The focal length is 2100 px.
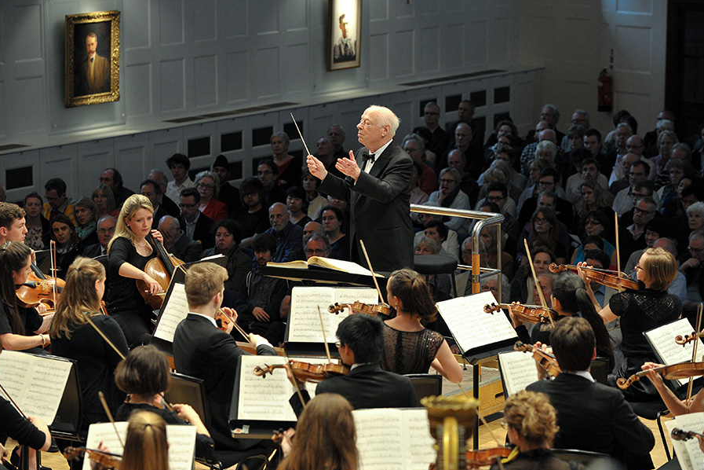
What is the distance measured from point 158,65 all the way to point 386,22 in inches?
195

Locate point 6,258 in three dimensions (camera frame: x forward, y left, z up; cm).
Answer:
(908, 149, -10)

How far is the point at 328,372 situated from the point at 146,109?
14285 millimetres

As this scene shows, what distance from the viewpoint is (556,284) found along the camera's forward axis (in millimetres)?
8857

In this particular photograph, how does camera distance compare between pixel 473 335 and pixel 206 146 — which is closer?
pixel 473 335

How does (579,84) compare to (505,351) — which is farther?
(579,84)

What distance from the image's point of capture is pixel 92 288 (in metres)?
8.60

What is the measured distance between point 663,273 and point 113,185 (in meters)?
9.07

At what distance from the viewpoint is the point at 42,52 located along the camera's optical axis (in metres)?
19.4

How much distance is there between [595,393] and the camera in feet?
23.6

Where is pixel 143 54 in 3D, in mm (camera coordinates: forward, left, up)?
(21117, 2101, 1813)

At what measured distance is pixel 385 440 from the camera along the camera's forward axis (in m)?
6.75

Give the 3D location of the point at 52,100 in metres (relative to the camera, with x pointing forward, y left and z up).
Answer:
(19.73, 2.82, 1.27)

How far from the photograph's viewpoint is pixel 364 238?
1007 centimetres

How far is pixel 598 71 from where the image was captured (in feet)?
91.0

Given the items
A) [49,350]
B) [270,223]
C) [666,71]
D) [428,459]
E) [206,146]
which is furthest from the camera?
[666,71]

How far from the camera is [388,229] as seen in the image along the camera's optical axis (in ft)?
32.8

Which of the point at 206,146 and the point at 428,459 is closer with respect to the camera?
the point at 428,459

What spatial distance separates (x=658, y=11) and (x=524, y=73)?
2.79 metres

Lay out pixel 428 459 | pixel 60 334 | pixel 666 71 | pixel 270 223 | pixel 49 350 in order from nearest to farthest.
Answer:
pixel 428 459
pixel 60 334
pixel 49 350
pixel 270 223
pixel 666 71

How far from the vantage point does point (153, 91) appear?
21413mm

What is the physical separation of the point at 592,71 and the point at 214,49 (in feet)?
23.6

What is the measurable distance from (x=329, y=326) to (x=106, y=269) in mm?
1759
